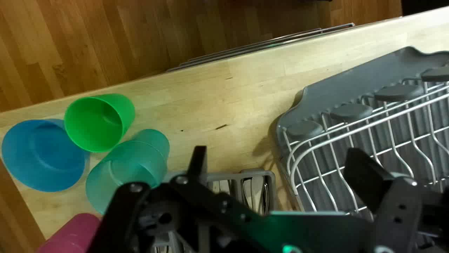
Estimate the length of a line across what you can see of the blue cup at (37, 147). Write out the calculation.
Physical size ≈ 12.0 cm
Edges: (17, 124), (70, 187)
Size in pixels = √((70 − 17)² + (187 − 124)²) = 82 px
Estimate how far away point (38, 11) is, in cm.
117.0
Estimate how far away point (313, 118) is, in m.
0.41
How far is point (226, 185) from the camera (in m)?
0.44
